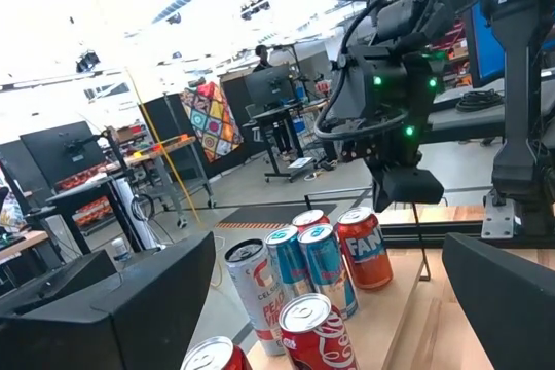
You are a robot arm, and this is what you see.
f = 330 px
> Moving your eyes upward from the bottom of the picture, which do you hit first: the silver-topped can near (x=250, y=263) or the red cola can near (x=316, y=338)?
the red cola can
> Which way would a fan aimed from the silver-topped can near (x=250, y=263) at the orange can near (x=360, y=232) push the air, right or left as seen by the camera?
right
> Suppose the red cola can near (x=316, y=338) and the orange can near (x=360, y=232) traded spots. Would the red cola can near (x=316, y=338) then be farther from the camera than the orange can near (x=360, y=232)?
yes
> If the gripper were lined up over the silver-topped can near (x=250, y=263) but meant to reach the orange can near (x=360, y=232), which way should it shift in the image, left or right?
right
